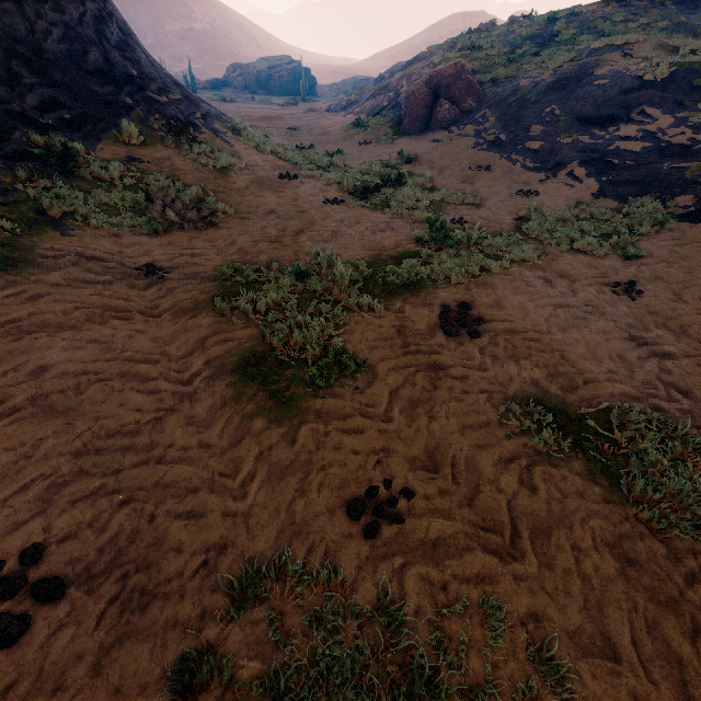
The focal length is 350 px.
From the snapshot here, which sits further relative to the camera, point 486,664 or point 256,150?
point 256,150

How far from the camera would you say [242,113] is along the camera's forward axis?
27.4m

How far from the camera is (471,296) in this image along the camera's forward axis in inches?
210

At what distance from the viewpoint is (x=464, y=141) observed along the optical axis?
47.0ft

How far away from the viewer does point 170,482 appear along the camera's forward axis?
263 cm

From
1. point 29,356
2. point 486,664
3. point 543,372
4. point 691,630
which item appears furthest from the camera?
point 543,372

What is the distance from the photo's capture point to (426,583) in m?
2.20

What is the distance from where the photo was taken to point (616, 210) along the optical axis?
28.7 feet

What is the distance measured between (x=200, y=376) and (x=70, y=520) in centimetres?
155

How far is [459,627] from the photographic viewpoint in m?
2.03

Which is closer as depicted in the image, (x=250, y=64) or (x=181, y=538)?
(x=181, y=538)

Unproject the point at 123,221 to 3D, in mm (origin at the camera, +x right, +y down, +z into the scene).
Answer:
(-3964, -2245, 6113)

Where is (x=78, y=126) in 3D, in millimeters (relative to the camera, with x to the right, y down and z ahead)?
(-6261, -5152, 8062)

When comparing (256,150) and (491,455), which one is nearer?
(491,455)

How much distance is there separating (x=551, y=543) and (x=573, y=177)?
11.5m

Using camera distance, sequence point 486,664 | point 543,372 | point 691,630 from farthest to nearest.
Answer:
1. point 543,372
2. point 691,630
3. point 486,664

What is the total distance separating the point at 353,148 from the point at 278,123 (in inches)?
416

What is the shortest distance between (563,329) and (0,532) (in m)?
5.85

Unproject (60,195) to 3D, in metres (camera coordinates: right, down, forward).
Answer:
(-4.95, -2.65, 5.99)

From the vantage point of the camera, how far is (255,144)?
11367 millimetres

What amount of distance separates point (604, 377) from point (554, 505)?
203 cm

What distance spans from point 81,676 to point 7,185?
7.16 meters

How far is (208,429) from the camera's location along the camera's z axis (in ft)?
9.98
